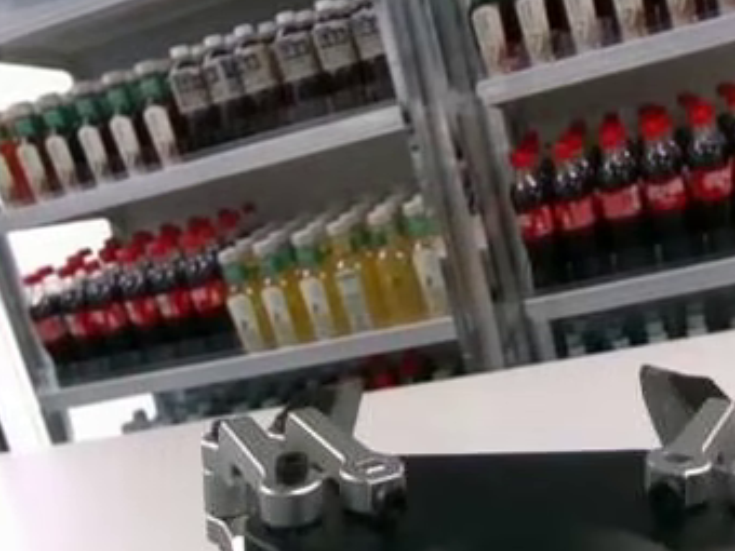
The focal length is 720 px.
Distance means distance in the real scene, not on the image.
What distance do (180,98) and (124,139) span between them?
13.9 centimetres

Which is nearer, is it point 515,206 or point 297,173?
point 515,206

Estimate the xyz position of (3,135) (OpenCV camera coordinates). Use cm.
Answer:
(-68.0, -26.9, 147.0)

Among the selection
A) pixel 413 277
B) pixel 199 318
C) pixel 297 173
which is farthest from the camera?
pixel 297 173

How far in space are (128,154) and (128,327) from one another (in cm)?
32.1

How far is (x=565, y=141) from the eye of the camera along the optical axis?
3.717ft

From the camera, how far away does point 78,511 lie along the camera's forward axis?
0.699m

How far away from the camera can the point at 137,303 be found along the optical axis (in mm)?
1410

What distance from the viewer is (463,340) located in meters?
1.109

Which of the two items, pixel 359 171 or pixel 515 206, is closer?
pixel 515 206

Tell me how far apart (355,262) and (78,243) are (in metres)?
1.097

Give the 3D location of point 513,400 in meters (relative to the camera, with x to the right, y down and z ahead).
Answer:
(0.129, 0.110, 0.626)

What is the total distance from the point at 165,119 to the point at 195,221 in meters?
0.233

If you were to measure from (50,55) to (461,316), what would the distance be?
1129 millimetres

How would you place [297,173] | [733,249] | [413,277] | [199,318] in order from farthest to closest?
1. [297,173]
2. [199,318]
3. [413,277]
4. [733,249]

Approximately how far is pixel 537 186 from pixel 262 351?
573mm

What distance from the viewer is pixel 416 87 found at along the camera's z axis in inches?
40.63

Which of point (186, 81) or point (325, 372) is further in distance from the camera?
point (325, 372)

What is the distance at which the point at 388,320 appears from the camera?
1.253 metres

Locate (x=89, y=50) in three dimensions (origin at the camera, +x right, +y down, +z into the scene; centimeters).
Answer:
(-61.4, -50.7, 170.1)

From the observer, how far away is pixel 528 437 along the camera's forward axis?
1.813 ft

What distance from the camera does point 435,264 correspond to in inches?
46.88

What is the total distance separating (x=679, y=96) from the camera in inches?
47.63
